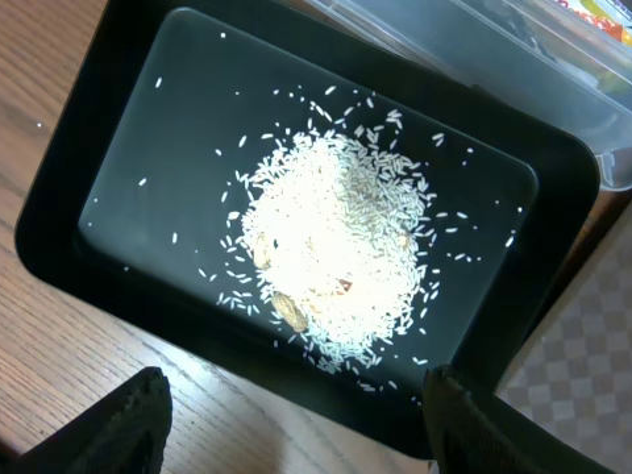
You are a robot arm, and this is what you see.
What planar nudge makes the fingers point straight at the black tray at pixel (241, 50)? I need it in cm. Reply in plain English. Before approaching the black tray, the arm must first move 3.1 cm left and 6.1 cm up.
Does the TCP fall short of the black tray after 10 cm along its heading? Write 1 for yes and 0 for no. 1
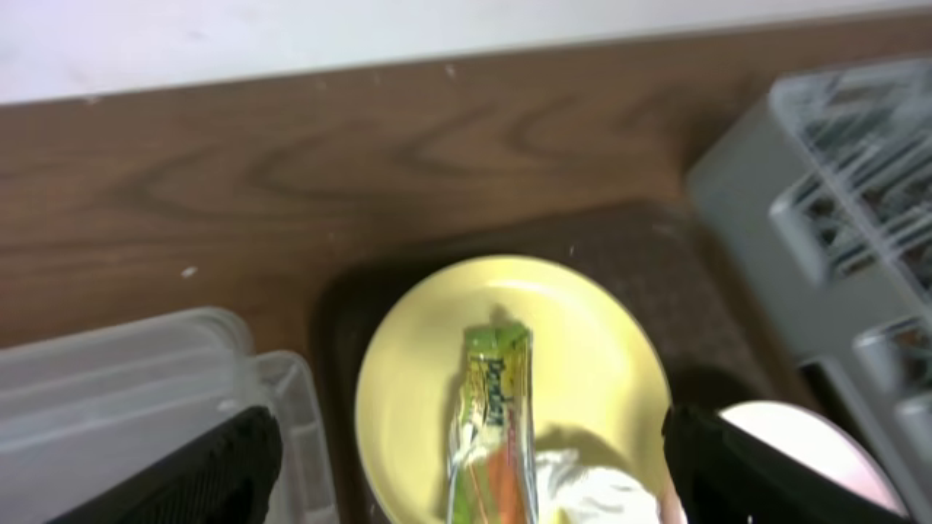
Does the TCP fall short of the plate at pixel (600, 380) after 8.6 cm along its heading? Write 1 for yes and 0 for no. 1
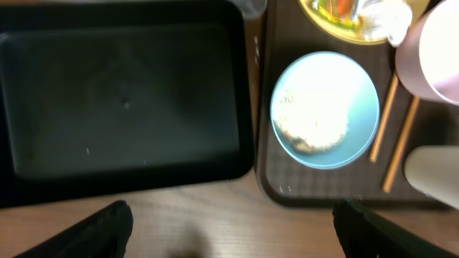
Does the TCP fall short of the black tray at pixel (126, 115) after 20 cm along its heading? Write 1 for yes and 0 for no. 0
